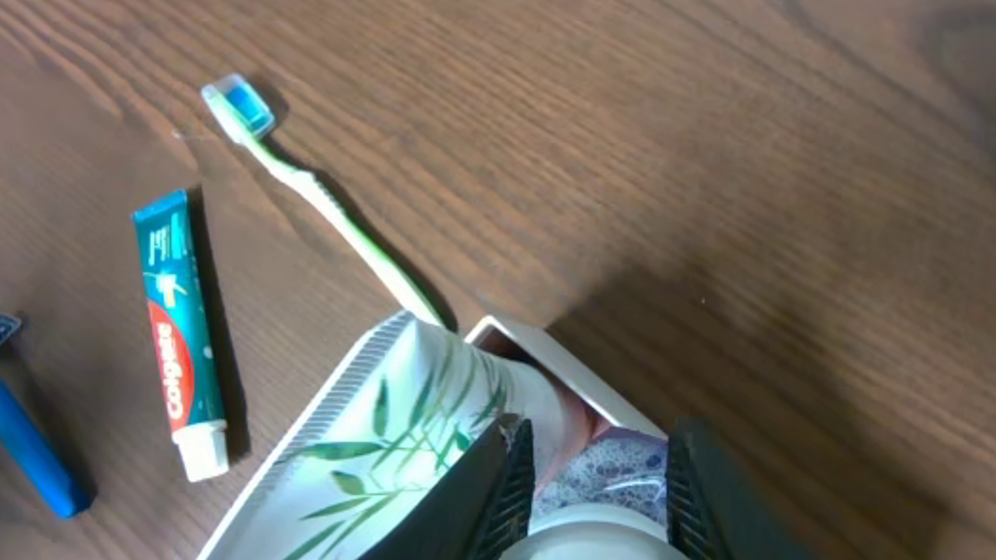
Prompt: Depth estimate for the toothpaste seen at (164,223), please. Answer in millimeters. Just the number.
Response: 318

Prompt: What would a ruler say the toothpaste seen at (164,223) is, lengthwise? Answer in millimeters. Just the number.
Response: 146

